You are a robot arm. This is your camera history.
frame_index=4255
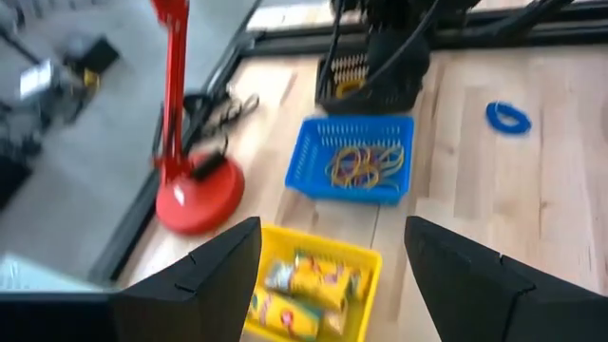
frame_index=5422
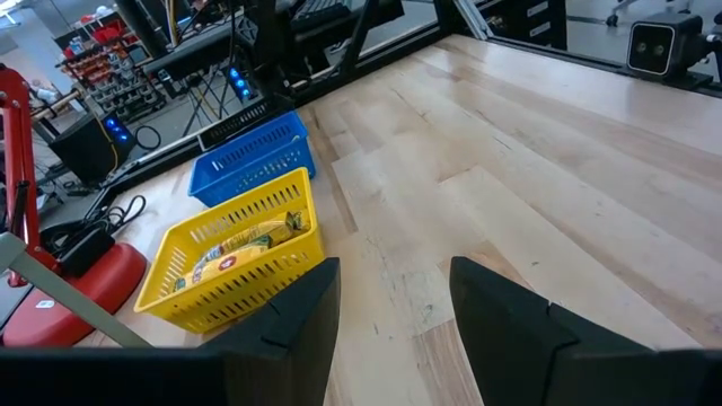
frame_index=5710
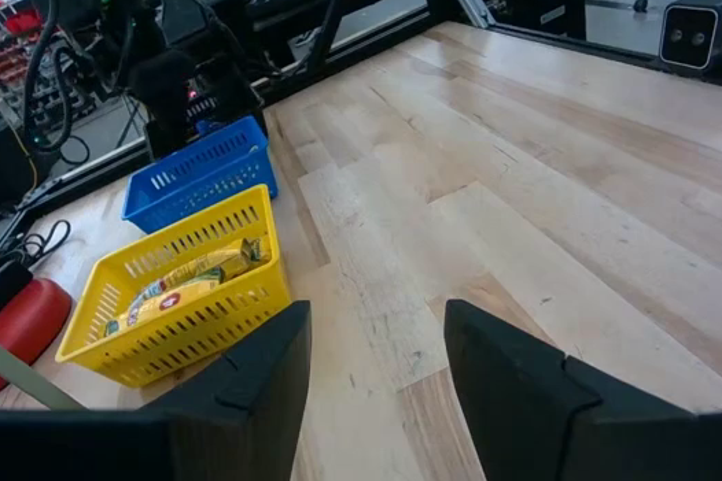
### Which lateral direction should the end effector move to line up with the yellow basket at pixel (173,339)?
Left

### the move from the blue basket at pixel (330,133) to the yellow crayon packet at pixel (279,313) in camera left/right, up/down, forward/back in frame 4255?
Left by 0.062 meters, down by 0.206 meters and back by 0.129 meters

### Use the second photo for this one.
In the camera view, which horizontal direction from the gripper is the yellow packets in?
Left

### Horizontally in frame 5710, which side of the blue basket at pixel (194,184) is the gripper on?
Right

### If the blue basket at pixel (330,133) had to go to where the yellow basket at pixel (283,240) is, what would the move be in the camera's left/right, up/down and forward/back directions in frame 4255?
Left by 0.062 meters, down by 0.140 meters and back by 0.075 meters

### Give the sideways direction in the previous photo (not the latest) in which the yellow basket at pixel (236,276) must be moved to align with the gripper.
Right

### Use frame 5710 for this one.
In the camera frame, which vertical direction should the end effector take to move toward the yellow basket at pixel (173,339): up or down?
Down

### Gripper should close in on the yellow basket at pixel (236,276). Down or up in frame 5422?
Down

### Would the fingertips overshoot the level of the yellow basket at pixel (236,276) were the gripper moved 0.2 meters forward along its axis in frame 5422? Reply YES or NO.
YES

